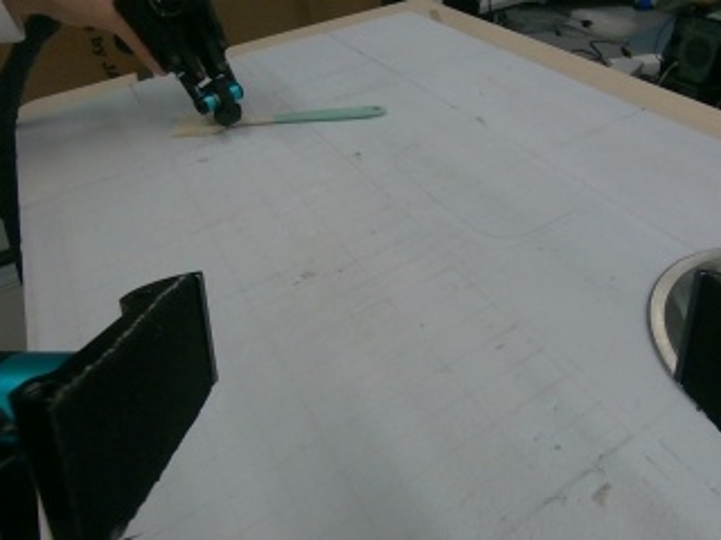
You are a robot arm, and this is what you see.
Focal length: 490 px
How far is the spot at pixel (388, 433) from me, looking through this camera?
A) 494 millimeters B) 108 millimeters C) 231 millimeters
C)
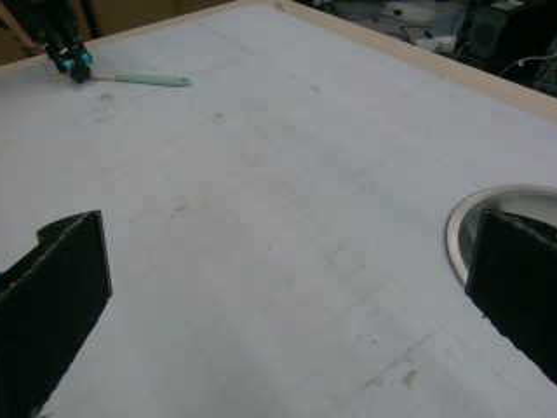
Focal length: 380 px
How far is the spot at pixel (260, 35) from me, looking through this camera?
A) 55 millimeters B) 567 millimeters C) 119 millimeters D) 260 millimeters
B)
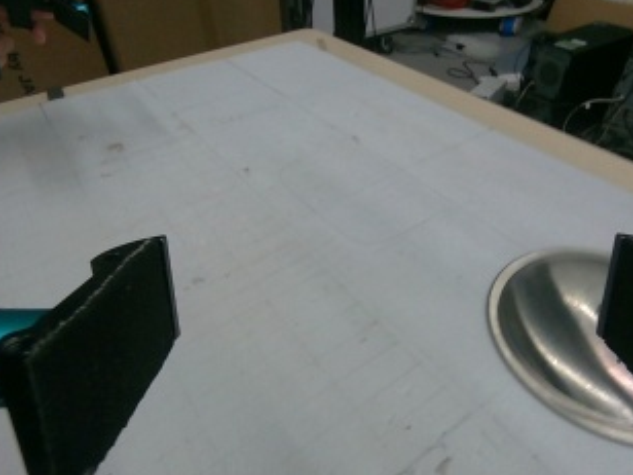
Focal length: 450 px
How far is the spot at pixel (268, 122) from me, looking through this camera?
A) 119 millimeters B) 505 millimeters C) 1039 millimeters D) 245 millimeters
B)
